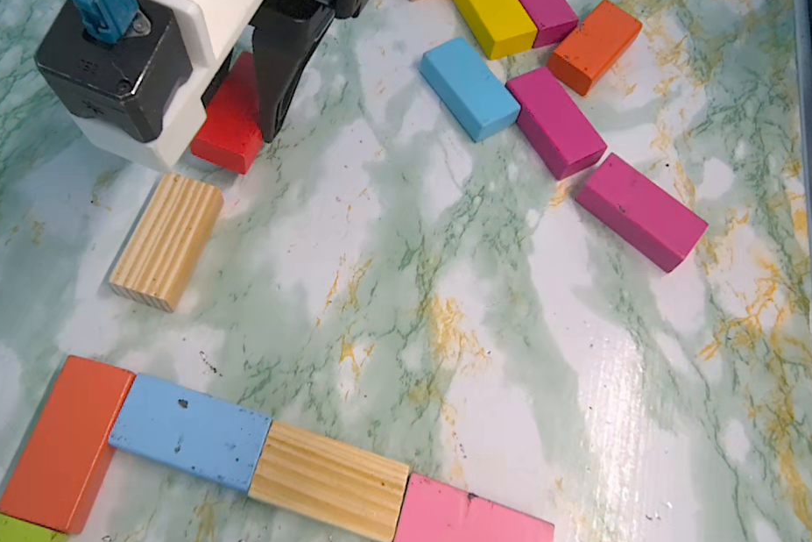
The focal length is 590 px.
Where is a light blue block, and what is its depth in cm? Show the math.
Pixel: (178, 427)
Edges: (123, 408), (259, 455)
Size in the image = √((259 - 123)² + (455 - 408)²) = 144 px
Physical size ≈ 5.9 cm
Depth = focal length × physical size / size in the image = 590 × 5.9 / 144 = 24.2 cm
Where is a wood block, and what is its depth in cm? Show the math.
Pixel: (324, 479)
Edges: (261, 457), (400, 506)
Size in the image = √((400 - 261)² + (506 - 457)²) = 147 px
Physical size ≈ 5.8 cm
Depth = focal length × physical size / size in the image = 590 × 5.8 / 147 = 23.3 cm
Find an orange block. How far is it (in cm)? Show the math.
Pixel: (67, 453)
Edges: (33, 429), (109, 461)
Size in the image = √((109 - 33)² + (461 - 429)²) = 82 px
Physical size ≈ 3.3 cm
Depth = focal length × physical size / size in the image = 590 × 3.3 / 82 = 23.7 cm
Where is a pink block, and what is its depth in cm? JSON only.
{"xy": [470, 537], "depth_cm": 22.9}
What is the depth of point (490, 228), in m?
0.31
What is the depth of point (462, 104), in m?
0.33
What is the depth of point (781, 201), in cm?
33.0
